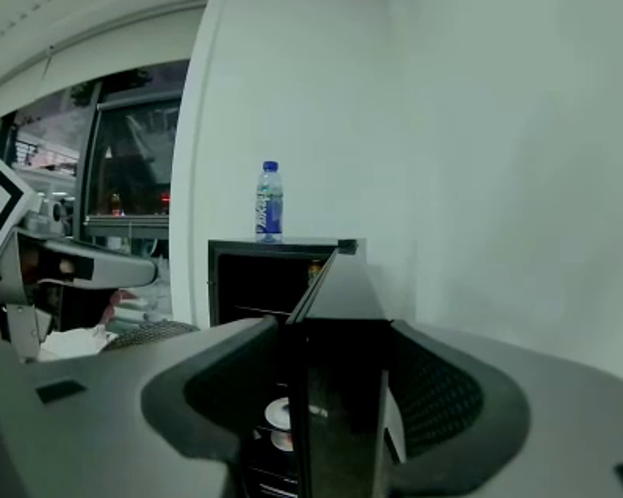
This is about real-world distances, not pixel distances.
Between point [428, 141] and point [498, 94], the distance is 38.2 cm.
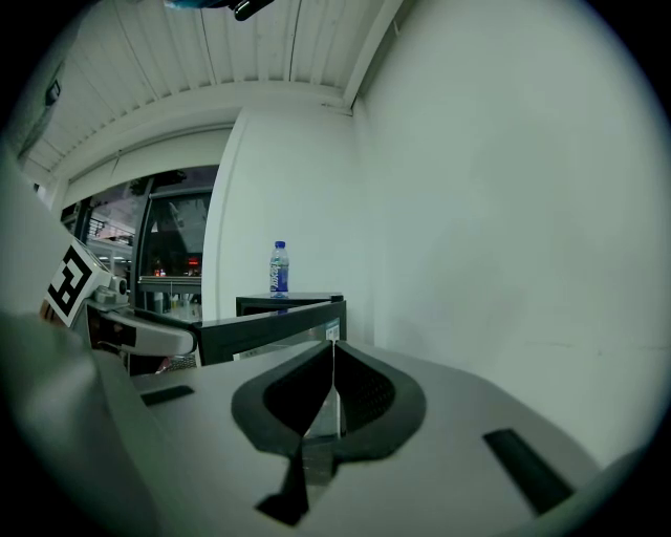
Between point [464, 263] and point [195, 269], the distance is 163.6 cm.
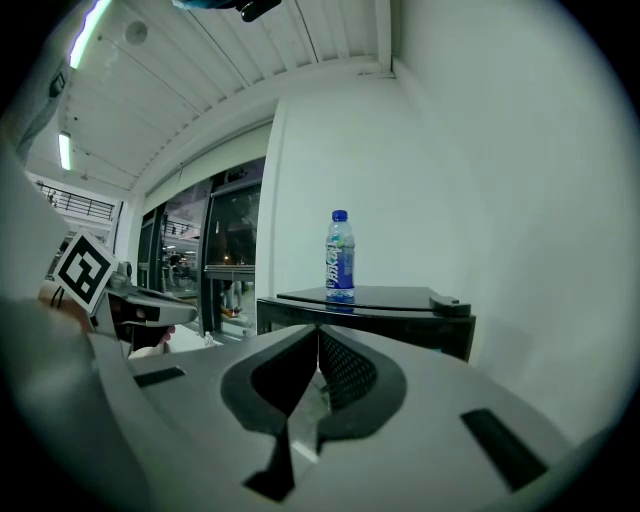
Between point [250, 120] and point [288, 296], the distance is 182.3 cm.
